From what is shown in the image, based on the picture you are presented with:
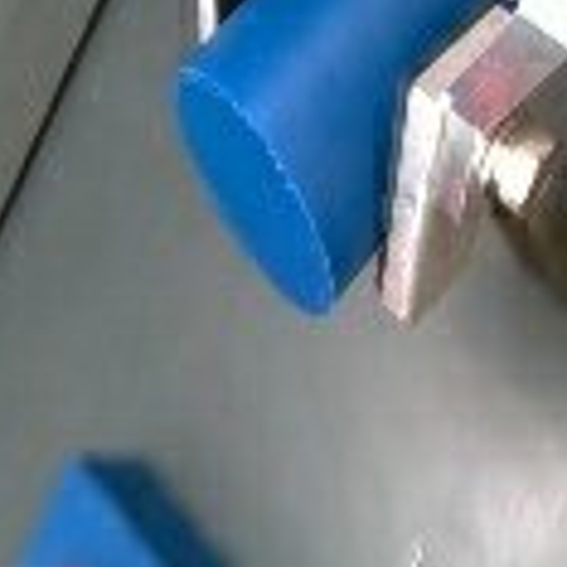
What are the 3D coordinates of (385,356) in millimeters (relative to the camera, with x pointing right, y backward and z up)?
(45, -333, -24)

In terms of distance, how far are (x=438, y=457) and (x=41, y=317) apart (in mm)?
229

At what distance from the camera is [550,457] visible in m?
0.299

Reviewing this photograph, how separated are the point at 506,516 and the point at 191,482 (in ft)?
0.490

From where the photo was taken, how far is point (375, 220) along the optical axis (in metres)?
0.131

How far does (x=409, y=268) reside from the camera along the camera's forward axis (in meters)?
0.125

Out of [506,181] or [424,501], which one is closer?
[506,181]

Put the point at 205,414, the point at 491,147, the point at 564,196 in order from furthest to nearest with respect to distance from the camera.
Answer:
the point at 205,414
the point at 564,196
the point at 491,147

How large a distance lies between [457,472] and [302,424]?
0.237 ft

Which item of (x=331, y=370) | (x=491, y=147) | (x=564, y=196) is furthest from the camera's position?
(x=331, y=370)

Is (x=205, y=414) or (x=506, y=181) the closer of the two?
(x=506, y=181)

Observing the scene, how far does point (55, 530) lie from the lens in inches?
13.27

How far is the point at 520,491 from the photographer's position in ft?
0.990

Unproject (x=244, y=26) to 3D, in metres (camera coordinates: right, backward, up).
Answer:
(-0.006, -0.130, 0.032)

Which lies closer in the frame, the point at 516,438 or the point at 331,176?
the point at 331,176

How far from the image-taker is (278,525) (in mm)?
344

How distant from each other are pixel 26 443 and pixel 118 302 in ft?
0.268

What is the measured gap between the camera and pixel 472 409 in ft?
1.031

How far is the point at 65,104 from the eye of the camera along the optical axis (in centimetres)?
43.2

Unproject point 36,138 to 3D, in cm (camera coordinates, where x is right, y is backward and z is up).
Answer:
(-14.2, -43.9, 6.2)

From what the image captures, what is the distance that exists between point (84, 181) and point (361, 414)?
0.187m

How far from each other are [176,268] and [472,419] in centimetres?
15.8

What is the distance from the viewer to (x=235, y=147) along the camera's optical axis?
12.9 cm
